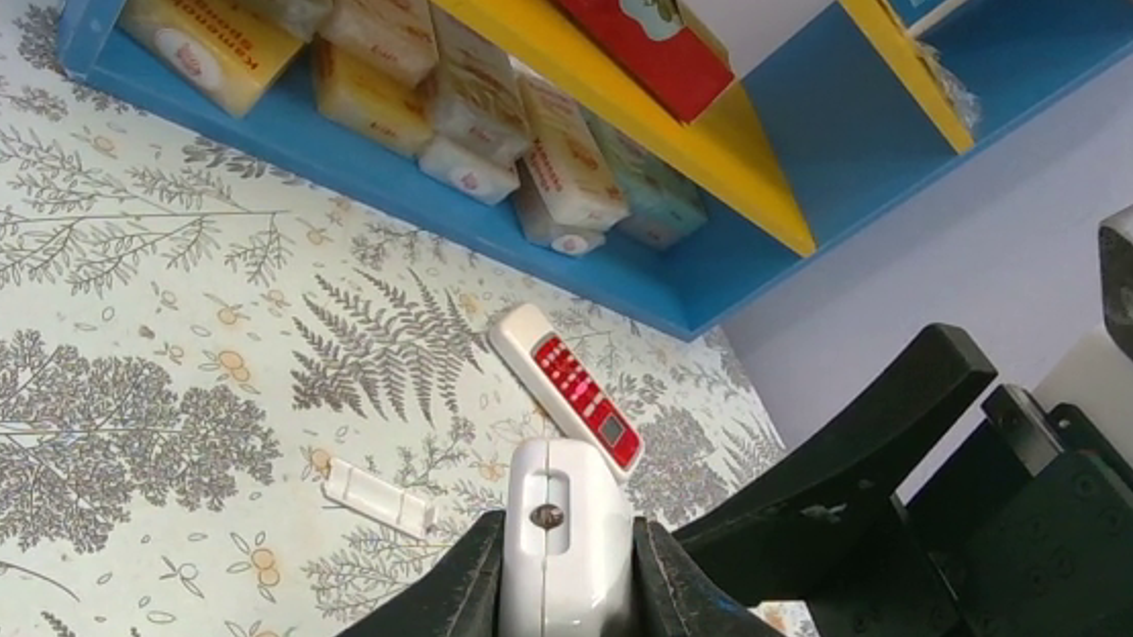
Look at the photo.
the white remote control located at (523, 335) major axis length (m):
0.132
